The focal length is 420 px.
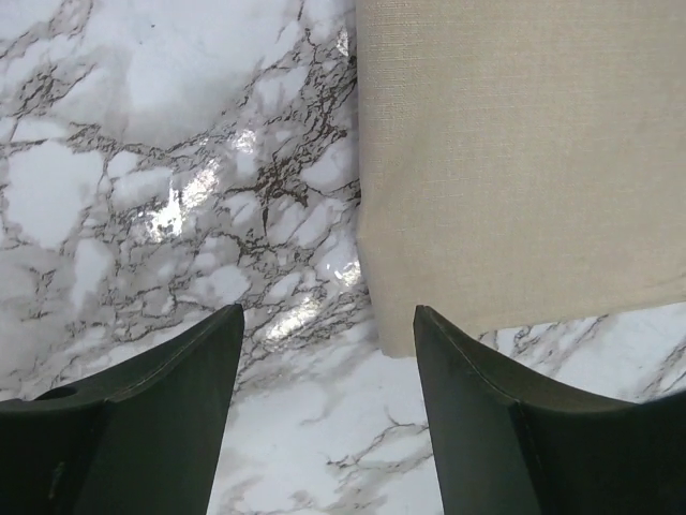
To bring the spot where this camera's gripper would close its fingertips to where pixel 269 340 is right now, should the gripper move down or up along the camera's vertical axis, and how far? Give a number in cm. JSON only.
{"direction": "down", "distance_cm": 2.8}

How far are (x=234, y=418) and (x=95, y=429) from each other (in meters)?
0.217

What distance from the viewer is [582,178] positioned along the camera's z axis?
0.248 meters

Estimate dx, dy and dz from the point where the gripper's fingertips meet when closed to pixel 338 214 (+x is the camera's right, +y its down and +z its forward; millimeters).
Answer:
(2, -46, 84)

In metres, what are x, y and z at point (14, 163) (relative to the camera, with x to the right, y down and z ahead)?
(-0.161, -0.048, 0.202)

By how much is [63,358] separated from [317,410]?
0.152 meters

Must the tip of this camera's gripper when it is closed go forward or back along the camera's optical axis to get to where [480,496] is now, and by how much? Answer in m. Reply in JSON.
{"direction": "back", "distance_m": 0.070}

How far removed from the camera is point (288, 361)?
257 millimetres

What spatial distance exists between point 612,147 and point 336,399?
227 mm

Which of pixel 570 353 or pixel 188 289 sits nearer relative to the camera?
pixel 188 289

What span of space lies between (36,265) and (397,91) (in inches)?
8.24

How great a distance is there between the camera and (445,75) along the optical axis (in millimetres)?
218

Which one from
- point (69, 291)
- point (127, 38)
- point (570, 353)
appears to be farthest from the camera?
point (570, 353)

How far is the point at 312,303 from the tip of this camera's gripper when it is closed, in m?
0.099

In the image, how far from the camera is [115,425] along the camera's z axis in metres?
0.068

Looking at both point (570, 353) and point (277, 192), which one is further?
point (570, 353)

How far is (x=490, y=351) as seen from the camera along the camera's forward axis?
100mm

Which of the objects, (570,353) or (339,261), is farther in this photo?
(570,353)

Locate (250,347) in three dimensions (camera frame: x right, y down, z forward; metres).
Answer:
(-0.057, 0.050, 0.250)

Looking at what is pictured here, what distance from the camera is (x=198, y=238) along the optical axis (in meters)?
0.226

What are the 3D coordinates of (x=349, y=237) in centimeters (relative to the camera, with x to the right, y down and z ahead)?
(0.2, -1.4, 23.9)

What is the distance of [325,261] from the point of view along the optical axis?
240 millimetres

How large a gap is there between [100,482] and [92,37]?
7.97 inches

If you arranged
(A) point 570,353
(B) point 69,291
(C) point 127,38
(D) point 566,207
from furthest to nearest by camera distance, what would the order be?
(A) point 570,353 → (D) point 566,207 → (B) point 69,291 → (C) point 127,38

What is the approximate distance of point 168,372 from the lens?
0.087 m

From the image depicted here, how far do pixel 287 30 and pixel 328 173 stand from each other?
0.234 feet

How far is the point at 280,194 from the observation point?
0.225 m
